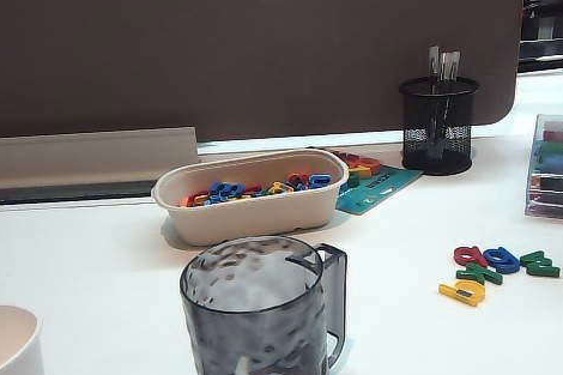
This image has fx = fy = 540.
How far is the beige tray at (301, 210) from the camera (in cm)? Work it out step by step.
Real size ~ 16.6 cm
Edges: (167, 210), (345, 181)
Apparent size = sqrt((345 - 167)**2 + (210 - 181)**2) = 180 px
Depth = focal length * real size / apparent size = 540 * 16.6 / 180 = 49.8 cm
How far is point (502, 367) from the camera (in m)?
0.343
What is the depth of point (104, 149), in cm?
69.7
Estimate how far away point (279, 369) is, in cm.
27.0
